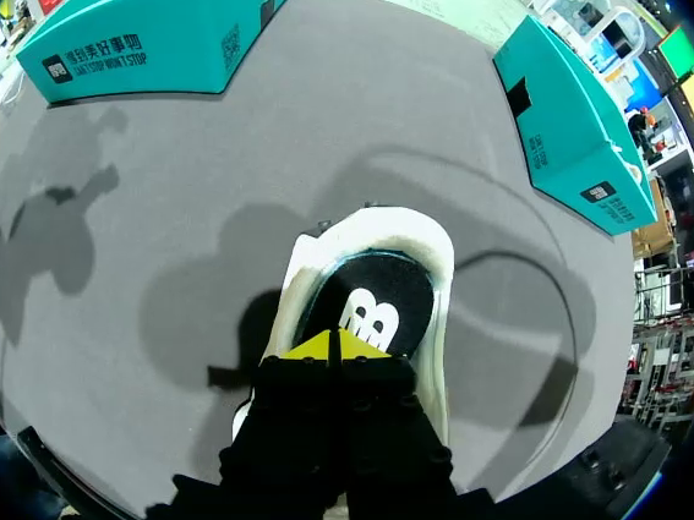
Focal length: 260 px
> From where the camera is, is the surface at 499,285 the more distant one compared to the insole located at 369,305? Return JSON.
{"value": true}
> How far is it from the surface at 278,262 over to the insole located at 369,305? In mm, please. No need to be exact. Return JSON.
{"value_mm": 104}
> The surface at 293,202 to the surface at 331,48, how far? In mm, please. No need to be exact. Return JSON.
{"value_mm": 222}
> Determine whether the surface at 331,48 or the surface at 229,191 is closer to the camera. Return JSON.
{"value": "surface at 229,191"}
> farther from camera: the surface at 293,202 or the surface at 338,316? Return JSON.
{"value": "surface at 293,202"}
